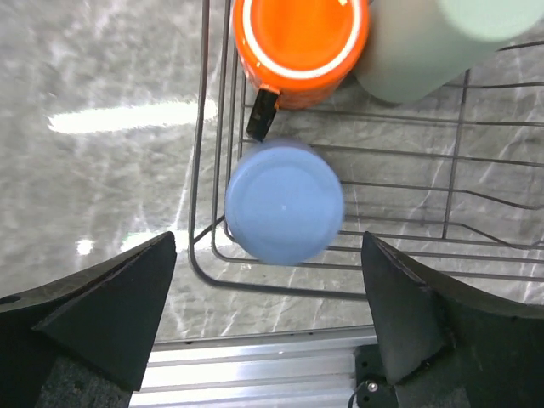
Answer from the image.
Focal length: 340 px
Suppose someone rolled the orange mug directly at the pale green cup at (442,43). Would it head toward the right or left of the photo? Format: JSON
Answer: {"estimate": "right"}
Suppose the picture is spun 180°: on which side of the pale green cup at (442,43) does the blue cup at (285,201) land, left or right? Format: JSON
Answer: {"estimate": "right"}
